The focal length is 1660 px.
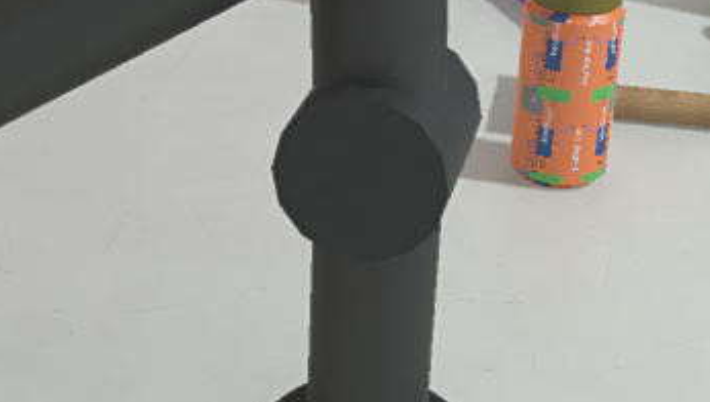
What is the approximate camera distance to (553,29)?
43.10 inches

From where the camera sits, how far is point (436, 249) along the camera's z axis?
30.12 inches

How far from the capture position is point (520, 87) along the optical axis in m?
1.14

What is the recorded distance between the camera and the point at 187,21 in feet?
2.25

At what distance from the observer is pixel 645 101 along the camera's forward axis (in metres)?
1.24

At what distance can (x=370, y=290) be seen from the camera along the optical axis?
753 mm

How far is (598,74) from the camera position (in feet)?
3.64

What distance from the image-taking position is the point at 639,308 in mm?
1005

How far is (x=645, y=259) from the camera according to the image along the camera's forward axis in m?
1.06
